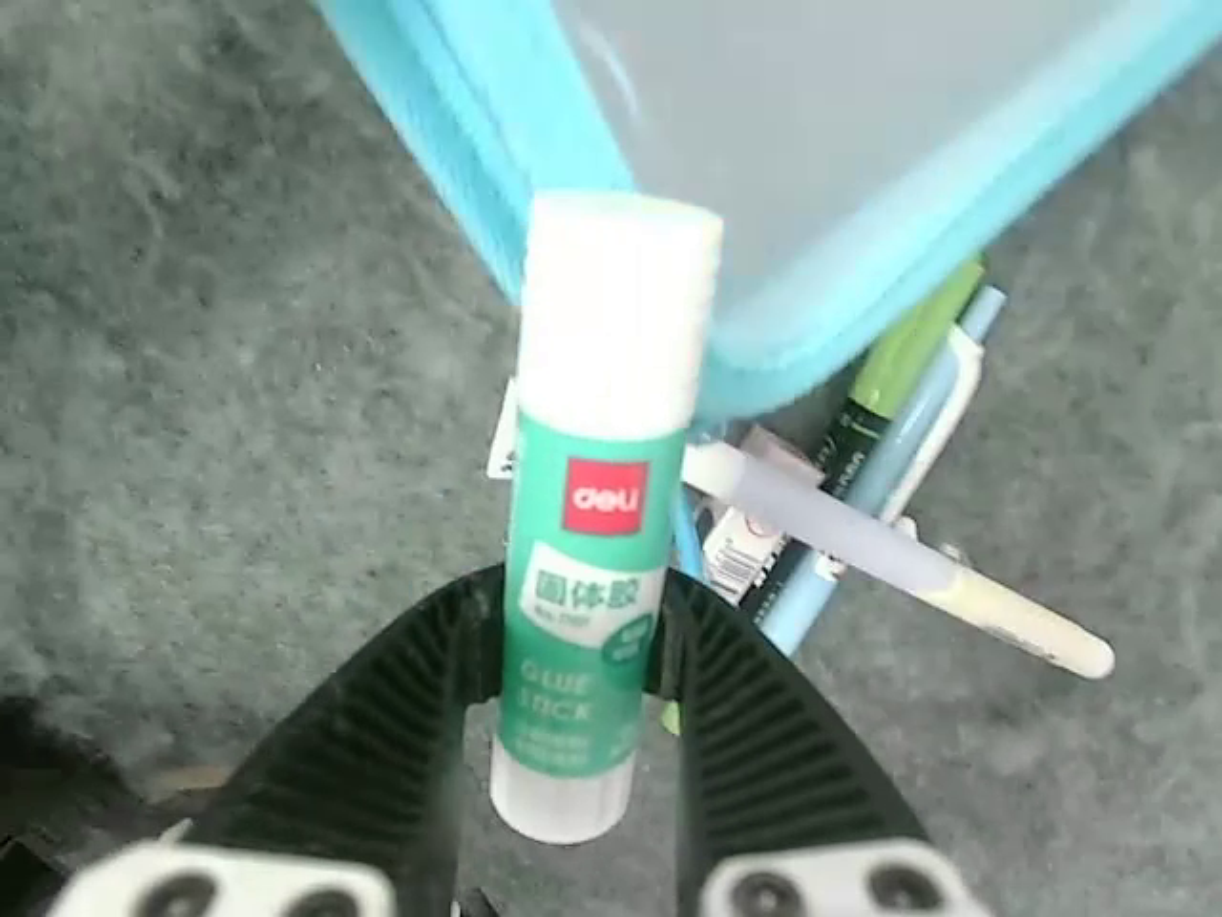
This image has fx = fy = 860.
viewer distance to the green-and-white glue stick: 9.8 cm
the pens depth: 20.0 cm
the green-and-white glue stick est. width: 2.1 cm
